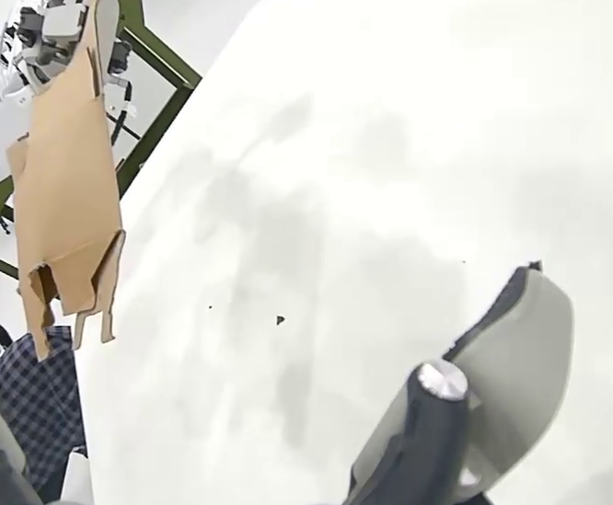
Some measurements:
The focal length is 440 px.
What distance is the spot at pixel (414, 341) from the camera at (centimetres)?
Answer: The spot at pixel (414, 341) sits about 26.7 cm away.
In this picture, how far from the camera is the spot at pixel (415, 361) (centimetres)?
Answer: I'd estimate 26.1 cm.
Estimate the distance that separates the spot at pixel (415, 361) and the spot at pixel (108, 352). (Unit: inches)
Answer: About 15.4 in, straight-line.
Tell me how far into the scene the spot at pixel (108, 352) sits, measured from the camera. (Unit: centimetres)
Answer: 50.3 cm or so.
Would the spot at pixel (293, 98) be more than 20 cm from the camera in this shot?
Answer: Yep
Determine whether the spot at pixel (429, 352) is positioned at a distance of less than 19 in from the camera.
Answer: Yep
